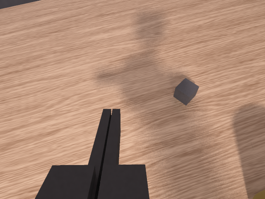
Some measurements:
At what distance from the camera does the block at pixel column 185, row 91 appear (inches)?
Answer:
10.6
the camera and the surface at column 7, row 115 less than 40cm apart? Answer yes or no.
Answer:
Yes.
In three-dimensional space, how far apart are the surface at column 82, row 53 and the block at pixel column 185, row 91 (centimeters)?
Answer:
21.3
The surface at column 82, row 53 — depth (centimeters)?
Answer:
35.9
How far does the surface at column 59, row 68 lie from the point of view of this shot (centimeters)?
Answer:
34.2
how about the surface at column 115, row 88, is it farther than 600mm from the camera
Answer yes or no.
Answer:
No.
